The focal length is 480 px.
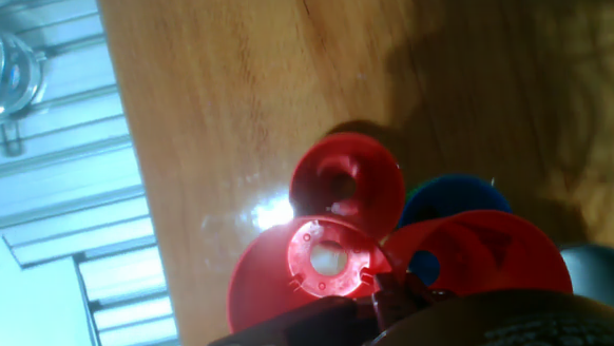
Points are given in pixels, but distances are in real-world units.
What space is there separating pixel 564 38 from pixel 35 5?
17.99 inches

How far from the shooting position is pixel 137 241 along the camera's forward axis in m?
0.427

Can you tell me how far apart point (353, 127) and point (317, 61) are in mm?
65

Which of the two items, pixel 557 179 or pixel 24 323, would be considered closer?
pixel 557 179

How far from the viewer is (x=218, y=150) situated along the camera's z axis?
41.9 cm

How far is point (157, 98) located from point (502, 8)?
12.01 inches

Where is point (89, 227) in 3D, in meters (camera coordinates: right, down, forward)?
(-0.193, 0.048, 0.429)

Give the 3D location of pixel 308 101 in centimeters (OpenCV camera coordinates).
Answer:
(0.1, -6.2, 41.3)

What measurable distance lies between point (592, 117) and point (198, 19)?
13.64 inches

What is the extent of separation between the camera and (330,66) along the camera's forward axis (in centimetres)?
41.1

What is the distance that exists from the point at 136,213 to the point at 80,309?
9.9 centimetres

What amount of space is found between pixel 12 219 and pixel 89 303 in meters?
0.101

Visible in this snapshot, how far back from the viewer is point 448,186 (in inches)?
13.04

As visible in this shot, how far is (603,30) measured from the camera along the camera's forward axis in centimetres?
40.0

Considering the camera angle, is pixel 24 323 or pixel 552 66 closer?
pixel 552 66

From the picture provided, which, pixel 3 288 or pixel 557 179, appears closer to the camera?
pixel 557 179

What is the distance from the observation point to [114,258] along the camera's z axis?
429 millimetres

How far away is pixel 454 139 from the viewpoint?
40.8cm

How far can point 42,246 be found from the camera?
43.1cm

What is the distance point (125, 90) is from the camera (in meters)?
0.421

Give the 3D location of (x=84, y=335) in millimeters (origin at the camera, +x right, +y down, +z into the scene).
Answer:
(-198, 145, 431)
